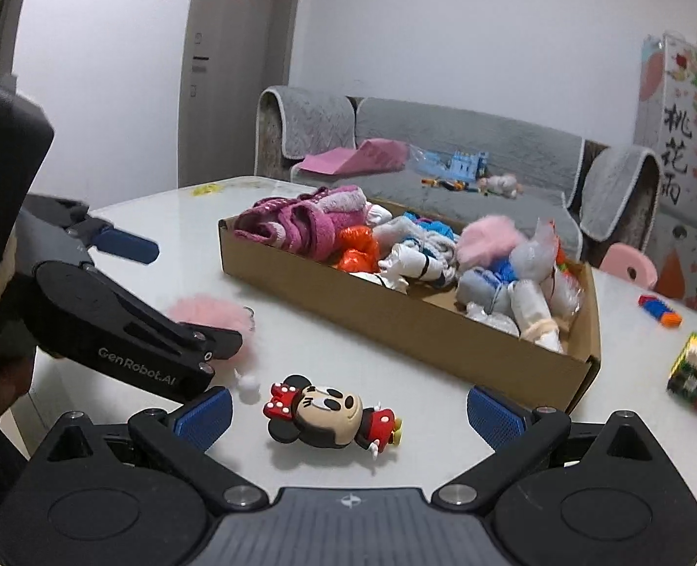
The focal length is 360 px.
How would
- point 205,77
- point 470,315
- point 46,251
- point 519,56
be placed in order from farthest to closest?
point 205,77
point 519,56
point 470,315
point 46,251

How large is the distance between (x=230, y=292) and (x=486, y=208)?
108.8 cm

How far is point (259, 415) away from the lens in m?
0.189

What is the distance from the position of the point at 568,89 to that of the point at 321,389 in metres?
1.913

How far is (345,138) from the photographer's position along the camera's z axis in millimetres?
1783

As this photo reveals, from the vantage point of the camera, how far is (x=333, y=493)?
0.182 feet

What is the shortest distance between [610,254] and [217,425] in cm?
100.4

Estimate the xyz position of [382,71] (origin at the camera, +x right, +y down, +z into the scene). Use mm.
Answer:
(186, -1195, 1815)

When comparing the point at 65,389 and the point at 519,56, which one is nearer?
the point at 65,389

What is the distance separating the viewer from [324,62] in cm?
194.9

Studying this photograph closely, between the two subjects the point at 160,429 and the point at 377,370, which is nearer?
the point at 160,429

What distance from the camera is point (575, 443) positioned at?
0.076 meters

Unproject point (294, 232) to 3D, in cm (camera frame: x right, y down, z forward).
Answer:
(-4.5, -4.3, 30.7)

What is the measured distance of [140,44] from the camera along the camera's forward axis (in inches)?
45.64

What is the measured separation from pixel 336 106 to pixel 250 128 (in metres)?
0.680

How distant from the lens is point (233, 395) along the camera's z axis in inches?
7.85

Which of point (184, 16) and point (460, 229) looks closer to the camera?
point (460, 229)

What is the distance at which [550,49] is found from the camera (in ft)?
4.383

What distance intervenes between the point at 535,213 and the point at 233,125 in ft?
5.510

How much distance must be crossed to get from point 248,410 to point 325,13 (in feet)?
7.819

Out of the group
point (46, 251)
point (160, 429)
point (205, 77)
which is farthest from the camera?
point (205, 77)

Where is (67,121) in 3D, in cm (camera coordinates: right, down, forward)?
(-111.3, -66.8, 103.2)

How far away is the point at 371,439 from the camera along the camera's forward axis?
161 mm
